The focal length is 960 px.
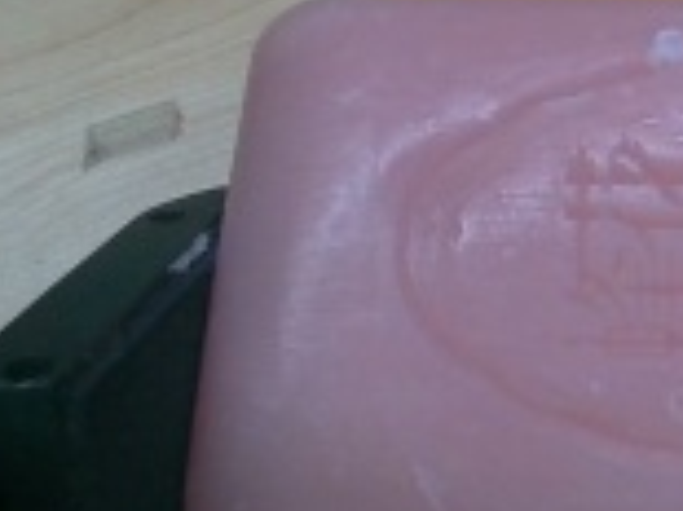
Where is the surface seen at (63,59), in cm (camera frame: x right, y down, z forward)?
(-6.1, -4.5, 23.3)

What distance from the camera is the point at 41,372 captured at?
71 millimetres

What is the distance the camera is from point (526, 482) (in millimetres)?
71

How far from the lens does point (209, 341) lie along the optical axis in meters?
0.082

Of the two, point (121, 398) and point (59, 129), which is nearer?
point (121, 398)

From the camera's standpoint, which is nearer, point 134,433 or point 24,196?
point 134,433

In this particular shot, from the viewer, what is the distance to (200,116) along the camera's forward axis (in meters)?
0.224

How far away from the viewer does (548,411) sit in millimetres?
72

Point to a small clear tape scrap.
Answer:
(134, 129)

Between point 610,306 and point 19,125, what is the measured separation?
0.184 m

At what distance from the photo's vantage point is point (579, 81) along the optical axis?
77mm

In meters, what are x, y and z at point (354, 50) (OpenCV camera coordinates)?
(0.001, -0.018, 0.083)

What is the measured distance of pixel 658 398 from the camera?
2.75 inches

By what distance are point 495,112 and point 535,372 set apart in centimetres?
2.2

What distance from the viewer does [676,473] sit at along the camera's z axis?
68 millimetres
